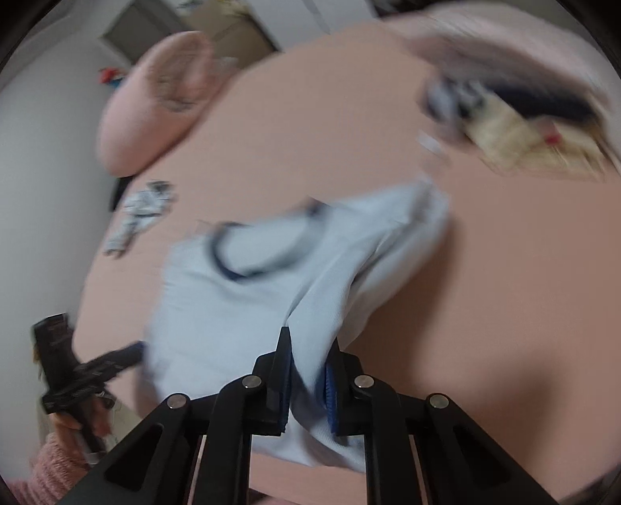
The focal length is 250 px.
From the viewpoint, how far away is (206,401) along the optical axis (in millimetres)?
67

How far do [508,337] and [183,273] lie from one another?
0.355m

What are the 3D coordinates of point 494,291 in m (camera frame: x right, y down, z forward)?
(0.145, 0.028, 0.153)

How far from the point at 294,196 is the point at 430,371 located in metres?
0.241

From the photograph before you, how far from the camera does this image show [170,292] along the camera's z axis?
290 mm

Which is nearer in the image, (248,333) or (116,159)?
(248,333)

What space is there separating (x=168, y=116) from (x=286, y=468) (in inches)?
38.26

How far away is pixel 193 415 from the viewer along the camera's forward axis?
0.060m

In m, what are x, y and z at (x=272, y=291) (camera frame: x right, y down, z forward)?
(-0.035, 0.035, 0.221)

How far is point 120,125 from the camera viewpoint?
2.061 feet

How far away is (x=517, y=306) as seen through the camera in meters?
0.135

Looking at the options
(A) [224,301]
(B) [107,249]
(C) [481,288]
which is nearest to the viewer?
(C) [481,288]

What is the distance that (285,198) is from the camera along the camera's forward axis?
304 millimetres

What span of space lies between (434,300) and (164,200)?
22.19 inches

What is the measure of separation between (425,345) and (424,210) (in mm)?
104

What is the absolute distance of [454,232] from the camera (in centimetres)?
19.5

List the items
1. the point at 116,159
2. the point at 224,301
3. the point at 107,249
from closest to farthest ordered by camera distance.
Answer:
the point at 224,301 < the point at 107,249 < the point at 116,159

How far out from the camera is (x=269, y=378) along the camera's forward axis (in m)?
0.079

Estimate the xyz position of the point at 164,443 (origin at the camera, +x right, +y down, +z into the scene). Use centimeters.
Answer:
(-4.0, 5.2, 4.3)

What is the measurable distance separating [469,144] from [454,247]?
0.141 m

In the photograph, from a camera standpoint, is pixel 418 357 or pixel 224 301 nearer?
pixel 418 357

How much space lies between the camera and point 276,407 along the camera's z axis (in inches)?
2.65

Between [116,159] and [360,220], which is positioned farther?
[116,159]
